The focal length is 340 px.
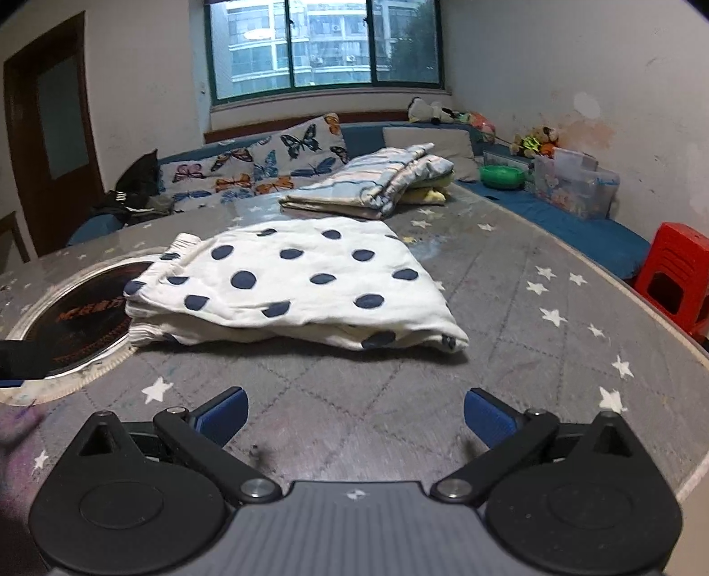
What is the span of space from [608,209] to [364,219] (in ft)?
5.184

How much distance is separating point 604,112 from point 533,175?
0.601 metres

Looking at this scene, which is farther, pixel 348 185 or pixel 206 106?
pixel 206 106

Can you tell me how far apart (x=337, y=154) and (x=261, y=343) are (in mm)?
1877

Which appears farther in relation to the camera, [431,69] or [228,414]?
[431,69]

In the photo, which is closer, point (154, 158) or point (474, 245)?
point (474, 245)

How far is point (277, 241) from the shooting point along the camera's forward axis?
0.310m

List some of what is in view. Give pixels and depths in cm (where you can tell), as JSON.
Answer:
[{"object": "red plastic stool", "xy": [676, 277]}, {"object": "grey star-patterned table", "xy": [514, 353], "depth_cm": 21.5}, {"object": "folded striped blanket", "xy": [374, 178], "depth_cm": 46.8}]

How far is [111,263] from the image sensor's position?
0.427 metres

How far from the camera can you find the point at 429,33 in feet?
7.923

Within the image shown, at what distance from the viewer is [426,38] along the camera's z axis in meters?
2.445

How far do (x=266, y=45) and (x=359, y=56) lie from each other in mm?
821

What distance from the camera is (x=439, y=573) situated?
0.109 feet

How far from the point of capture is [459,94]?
8.211 ft

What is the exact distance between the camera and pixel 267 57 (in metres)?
2.325

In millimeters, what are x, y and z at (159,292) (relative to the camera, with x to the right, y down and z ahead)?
(-157, 1, 238)

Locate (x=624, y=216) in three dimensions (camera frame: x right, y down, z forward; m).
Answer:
(1.348, -0.387, 1.251)

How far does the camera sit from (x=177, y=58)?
1.626 metres
